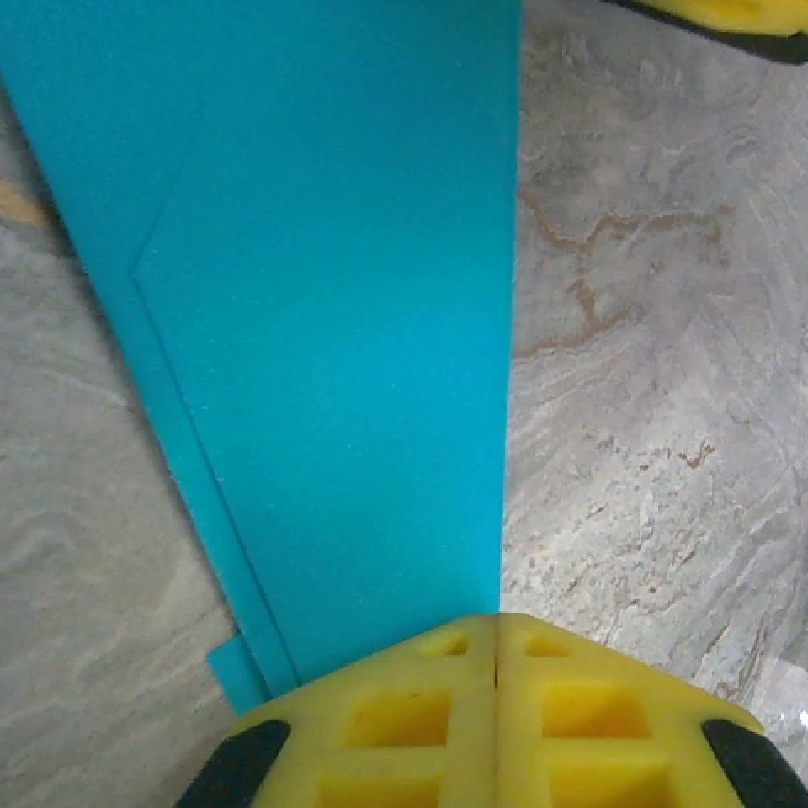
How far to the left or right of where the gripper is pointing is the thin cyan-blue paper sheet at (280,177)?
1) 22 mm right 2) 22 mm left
2
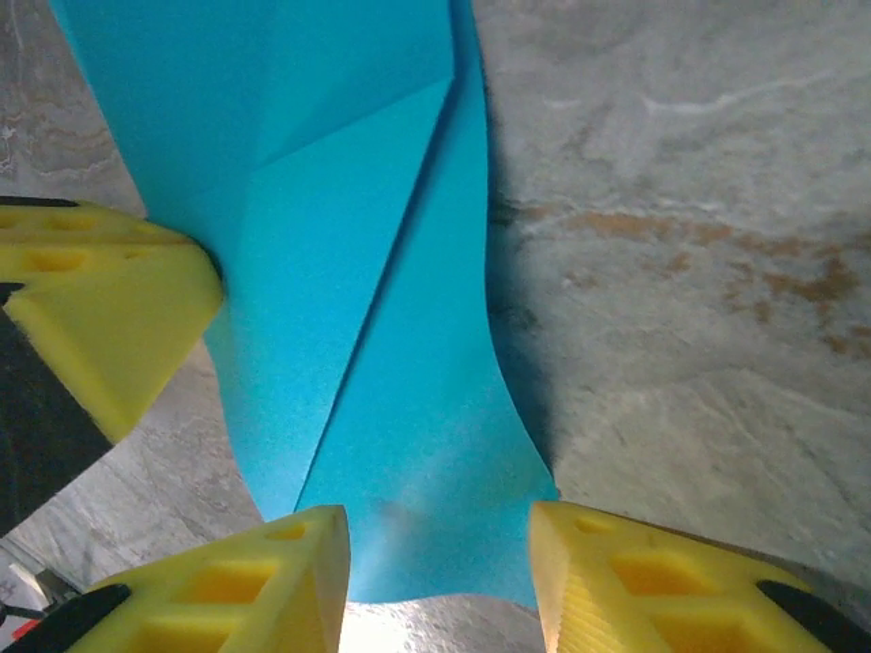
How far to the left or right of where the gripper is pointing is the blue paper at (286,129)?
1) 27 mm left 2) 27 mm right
1
